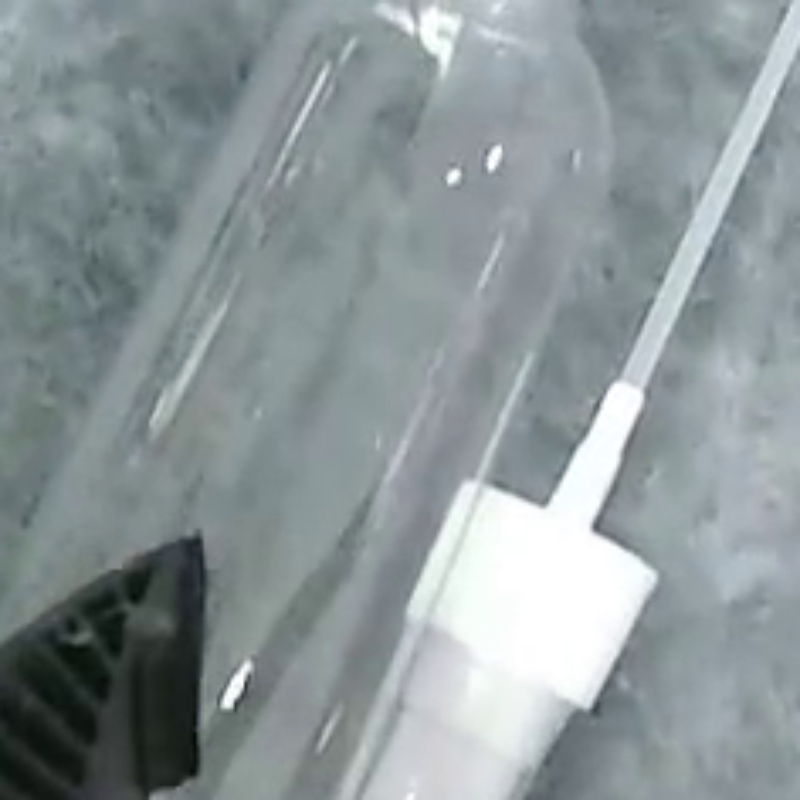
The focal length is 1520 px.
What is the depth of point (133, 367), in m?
0.179
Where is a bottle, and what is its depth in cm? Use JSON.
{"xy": [320, 371], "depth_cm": 17.9}
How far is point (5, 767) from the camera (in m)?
0.103
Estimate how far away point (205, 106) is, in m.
0.186
